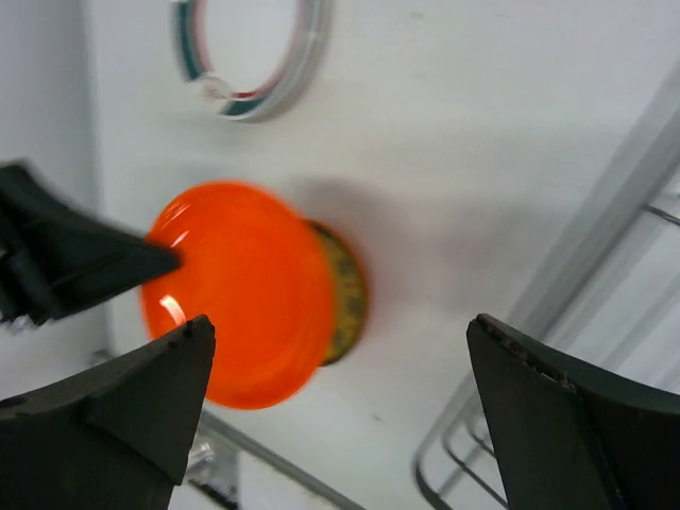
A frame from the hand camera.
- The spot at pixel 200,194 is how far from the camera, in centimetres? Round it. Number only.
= 27
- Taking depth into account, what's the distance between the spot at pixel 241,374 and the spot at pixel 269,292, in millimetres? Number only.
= 61
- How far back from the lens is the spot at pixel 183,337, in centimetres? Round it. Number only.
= 12
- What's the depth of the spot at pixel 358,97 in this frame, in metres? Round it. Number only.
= 0.37
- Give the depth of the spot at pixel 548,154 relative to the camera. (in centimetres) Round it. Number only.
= 29
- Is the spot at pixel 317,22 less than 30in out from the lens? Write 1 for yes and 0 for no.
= 1
